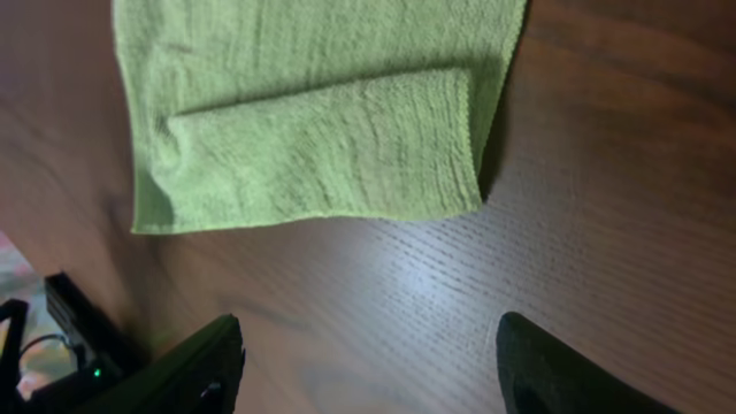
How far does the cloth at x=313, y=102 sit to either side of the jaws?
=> Centering the tool tip on the cloth at x=313, y=102 calls for a sideways translation of 2.7 centimetres left.
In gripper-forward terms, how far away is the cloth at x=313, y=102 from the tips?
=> For the fingertips to be even with the cloth at x=313, y=102, the arm must advance 12.4 centimetres.
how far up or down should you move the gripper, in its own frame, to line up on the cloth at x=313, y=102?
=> Looking through the wrist camera, the vertical separation between the gripper's forward line and the cloth at x=313, y=102 is 3.9 centimetres up.
